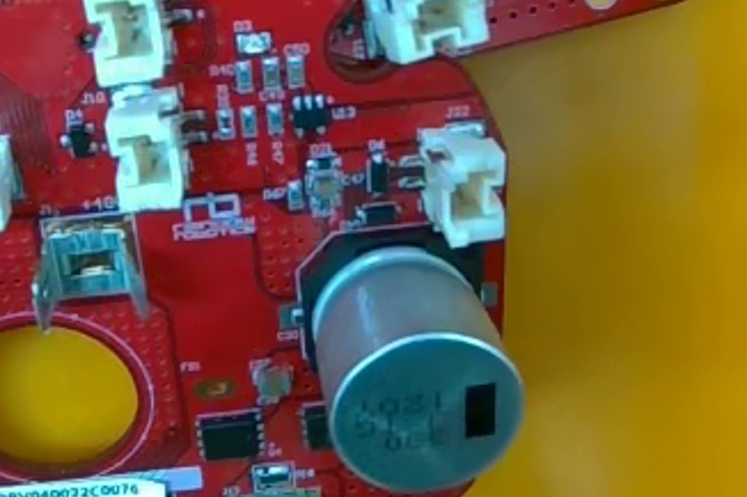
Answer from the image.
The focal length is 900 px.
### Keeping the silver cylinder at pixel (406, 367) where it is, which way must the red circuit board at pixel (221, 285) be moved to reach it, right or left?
Right

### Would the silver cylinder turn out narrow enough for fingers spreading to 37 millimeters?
Yep

